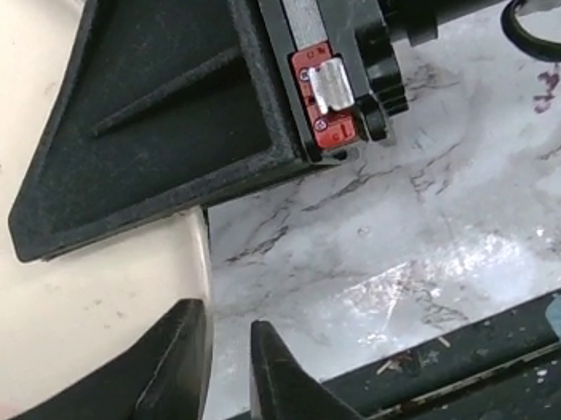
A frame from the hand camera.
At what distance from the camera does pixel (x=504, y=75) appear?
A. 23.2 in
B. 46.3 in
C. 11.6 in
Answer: C
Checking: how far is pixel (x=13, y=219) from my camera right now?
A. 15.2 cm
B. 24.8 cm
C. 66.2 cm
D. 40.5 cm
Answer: A
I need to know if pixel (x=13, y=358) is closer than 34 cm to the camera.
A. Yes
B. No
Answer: A
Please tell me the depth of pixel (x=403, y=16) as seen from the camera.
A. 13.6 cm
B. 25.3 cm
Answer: A
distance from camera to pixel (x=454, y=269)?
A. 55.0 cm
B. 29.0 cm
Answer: B
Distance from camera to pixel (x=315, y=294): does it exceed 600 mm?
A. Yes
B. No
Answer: B
